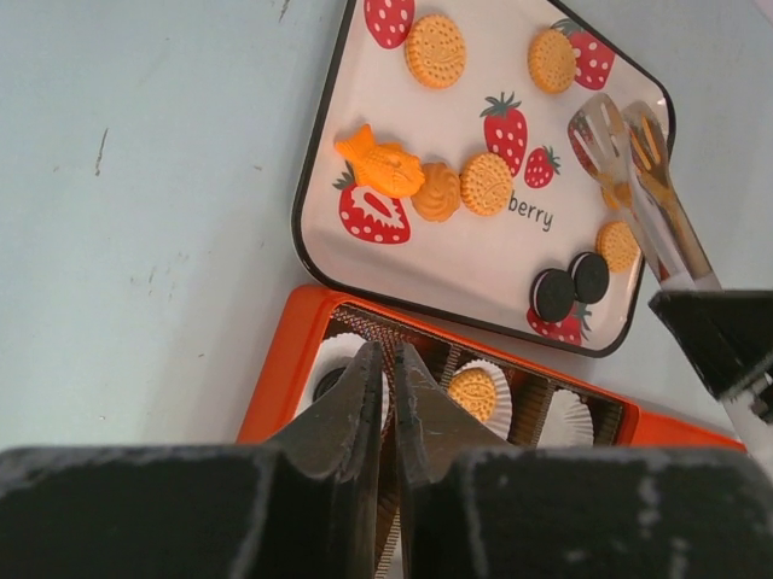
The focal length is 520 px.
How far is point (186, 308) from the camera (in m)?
0.300
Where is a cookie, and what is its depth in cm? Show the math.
Position in the image: (486, 183)
Opposite edges: (486, 153), (486, 215)
Apparent size = 215 − 153 = 62 px
Physical size ≈ 4.5 cm
Distance from the camera = focal length × physical size / apparent size = 520 × 4.5 / 62 = 37.7 cm
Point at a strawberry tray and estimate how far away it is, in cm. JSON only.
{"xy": [446, 259], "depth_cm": 38.9}
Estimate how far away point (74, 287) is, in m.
0.269
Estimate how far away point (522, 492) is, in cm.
3.1
